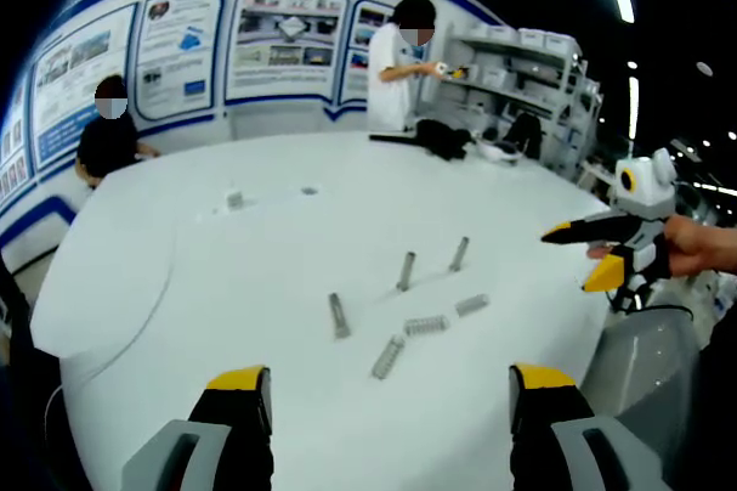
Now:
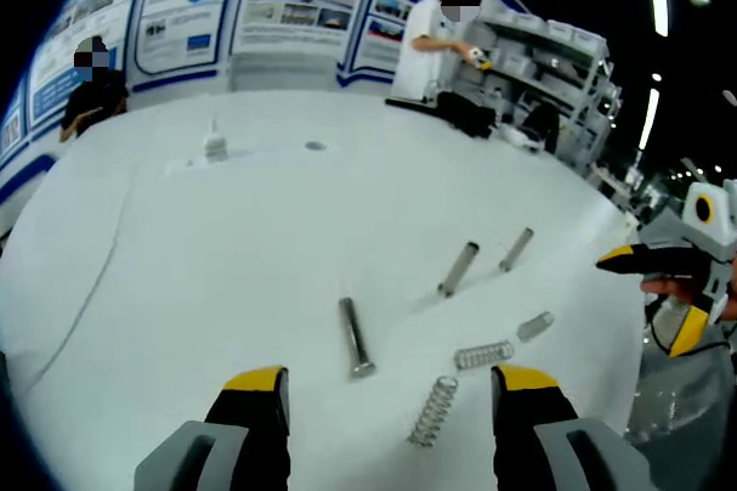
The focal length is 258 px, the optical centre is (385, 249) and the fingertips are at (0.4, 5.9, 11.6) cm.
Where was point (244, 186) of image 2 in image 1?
[261, 228]
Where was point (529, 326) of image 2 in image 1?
[466, 303]
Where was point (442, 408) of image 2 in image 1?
[393, 356]
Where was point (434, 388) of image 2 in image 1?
[388, 345]
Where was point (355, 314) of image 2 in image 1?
[338, 301]
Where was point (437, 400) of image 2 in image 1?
[390, 351]
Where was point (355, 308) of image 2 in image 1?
[338, 299]
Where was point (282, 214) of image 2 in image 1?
[290, 246]
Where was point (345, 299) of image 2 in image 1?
[332, 294]
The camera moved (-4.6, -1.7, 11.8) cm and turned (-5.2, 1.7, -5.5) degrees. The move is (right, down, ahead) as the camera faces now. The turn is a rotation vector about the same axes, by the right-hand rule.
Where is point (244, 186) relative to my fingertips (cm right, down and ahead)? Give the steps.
In image 1: (261, 228)
Lens distortion: too large to triangulate
Depth by eye ≈ 27.1 cm
Right of the camera ≈ -17.0 cm
Down from the camera ≈ -7.5 cm
Offset = (right, down, depth) − fingertips = (-17.0, -7.5, 27.1) − (0.4, 5.9, 11.6) = (-17.4, -13.4, 15.5) cm
Between the fingers? no
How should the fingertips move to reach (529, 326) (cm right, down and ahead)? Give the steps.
In image 1: (466, 303)
Lens distortion: too large to triangulate
Depth by eye ≈ 21.2 cm
Right of the camera ≈ 13.8 cm
Down from the camera ≈ 7.4 cm
Offset = (right, down, depth) − fingertips = (13.8, 7.4, 21.2) − (0.4, 5.9, 11.6) = (13.4, 1.5, 9.6) cm
Between the fingers? no
